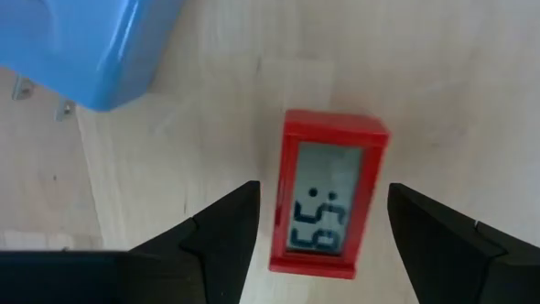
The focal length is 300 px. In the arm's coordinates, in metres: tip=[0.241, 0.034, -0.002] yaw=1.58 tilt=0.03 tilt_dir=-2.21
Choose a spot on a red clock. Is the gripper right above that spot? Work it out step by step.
Red clock: at (334, 143)
Going straight down, the gripper lands at: (322, 194)
Gap right in the picture ≈ 0.003 m
Gap up in the picture ≈ 0.022 m
Picture right, in the arm's axes = (cos(yaw), sin(yaw)) = (cos(1.58), sin(1.58)) = (-0.009, 1.000)
Picture up, in the arm's axes = (-sin(yaw), cos(yaw)) = (-1.000, -0.009)
Move = gap right × picture right + gap up × picture up = 0.003 × (-0.009, 1.000) + 0.022 × (-1.000, -0.009) = (-0.022, 0.003) m
New position = tip + move = (0.241, 0.034) + (-0.022, 0.003) = (0.219, 0.037) m
Length of the move = √((-0.022)² + 0.003²) = 0.022 m
Lined up (within 0.02 m)? 0.022 ≥ 0.02, so no
